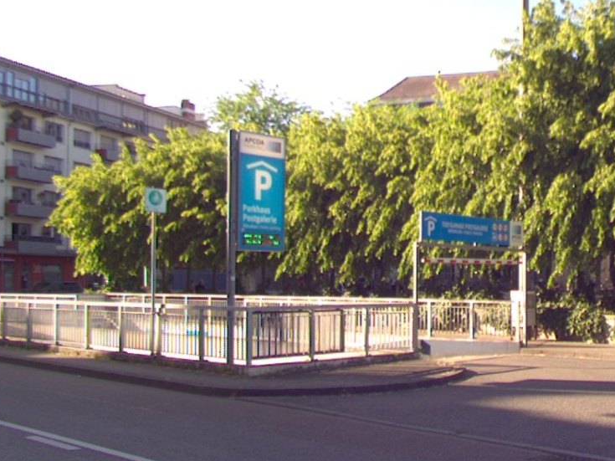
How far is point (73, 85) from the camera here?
2962 inches

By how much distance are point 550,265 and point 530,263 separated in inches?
20.6

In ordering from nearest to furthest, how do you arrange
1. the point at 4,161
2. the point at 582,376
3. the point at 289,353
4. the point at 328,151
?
the point at 582,376 < the point at 289,353 < the point at 328,151 < the point at 4,161

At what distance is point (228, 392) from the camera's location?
12.4 metres

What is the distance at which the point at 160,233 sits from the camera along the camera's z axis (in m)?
34.6

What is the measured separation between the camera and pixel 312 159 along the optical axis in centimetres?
2946

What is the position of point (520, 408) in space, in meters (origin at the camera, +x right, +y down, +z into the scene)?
(2.75, 2.24, 10.44)

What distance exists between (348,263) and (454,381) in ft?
48.7

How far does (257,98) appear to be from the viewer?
176 feet

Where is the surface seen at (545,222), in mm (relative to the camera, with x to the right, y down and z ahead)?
(5780, -180, 19704)

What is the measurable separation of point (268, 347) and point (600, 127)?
977 centimetres

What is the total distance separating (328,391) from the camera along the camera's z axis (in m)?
12.0

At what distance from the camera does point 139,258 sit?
119 feet

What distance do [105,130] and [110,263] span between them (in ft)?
141

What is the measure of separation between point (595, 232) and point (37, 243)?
58781 millimetres

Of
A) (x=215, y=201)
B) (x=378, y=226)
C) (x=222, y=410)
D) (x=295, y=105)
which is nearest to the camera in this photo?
(x=222, y=410)

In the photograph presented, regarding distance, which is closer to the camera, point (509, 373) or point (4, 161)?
point (509, 373)

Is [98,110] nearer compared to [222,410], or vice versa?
[222,410]

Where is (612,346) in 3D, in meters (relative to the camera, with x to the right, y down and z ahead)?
(7.10, 2.62, 18.57)

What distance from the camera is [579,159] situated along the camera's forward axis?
18793 mm

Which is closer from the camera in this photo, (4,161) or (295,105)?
(295,105)

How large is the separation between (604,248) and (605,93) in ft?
12.1

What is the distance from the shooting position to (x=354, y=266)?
28.4 metres
